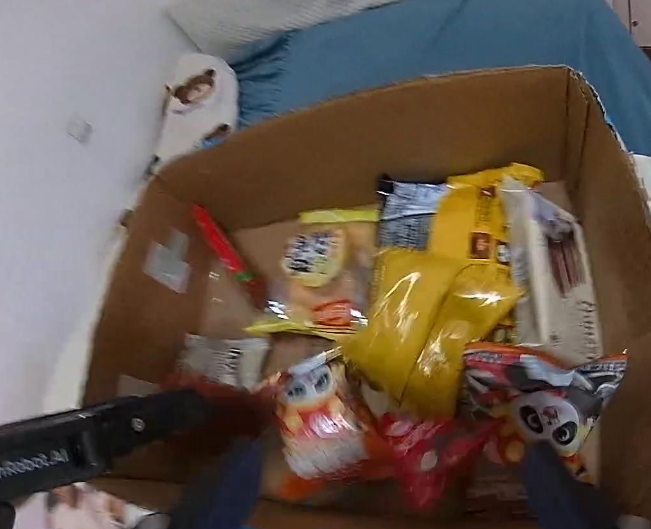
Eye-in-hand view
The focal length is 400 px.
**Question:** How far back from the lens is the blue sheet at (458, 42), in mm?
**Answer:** 904

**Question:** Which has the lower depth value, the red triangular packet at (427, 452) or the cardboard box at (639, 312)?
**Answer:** cardboard box

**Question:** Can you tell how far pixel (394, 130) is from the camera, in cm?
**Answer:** 25.4

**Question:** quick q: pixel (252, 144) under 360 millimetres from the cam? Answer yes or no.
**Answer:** Yes

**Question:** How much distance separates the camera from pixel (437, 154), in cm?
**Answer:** 26.4

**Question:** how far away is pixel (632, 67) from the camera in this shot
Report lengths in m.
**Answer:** 0.602

